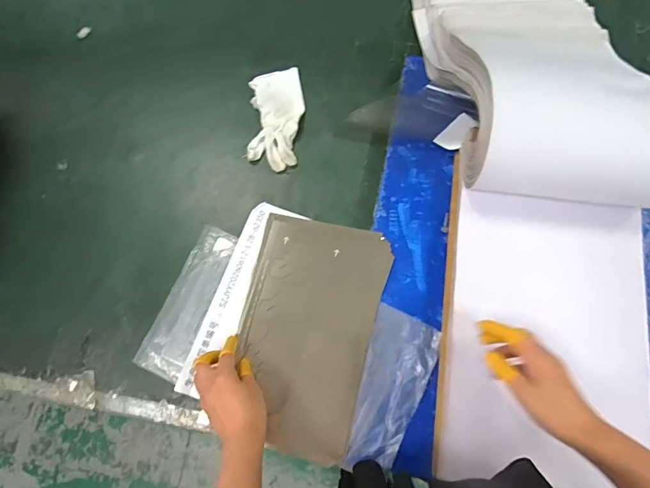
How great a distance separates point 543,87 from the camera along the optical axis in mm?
586

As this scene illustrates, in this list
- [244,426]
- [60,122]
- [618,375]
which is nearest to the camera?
[244,426]

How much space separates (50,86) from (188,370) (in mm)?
518

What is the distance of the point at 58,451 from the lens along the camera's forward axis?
4.291ft

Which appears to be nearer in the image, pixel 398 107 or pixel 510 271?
pixel 510 271

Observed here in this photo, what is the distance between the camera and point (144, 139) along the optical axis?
0.678 m

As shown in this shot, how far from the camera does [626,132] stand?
21.40 inches

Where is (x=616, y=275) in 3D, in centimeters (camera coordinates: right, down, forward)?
(39.2, 4.3, 55.8)

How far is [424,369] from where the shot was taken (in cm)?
57.2

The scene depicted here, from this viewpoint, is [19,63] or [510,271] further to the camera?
[19,63]

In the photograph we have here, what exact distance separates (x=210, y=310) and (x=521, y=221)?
46.3 cm

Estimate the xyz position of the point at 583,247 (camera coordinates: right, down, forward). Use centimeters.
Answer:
(35.3, 0.5, 56.6)

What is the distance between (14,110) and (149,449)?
1.047m

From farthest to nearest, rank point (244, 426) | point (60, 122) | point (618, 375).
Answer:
point (60, 122)
point (618, 375)
point (244, 426)

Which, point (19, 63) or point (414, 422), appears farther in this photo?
point (19, 63)

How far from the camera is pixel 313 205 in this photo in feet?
2.094

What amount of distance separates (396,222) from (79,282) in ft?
1.599

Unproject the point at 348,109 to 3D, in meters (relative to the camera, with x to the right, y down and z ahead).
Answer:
(0.038, -0.219, 0.679)

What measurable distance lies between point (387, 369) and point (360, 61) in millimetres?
504

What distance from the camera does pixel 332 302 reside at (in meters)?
0.599

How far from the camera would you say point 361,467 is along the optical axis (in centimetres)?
54.2

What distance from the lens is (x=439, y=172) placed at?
0.650m

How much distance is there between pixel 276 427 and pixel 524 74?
1.991ft
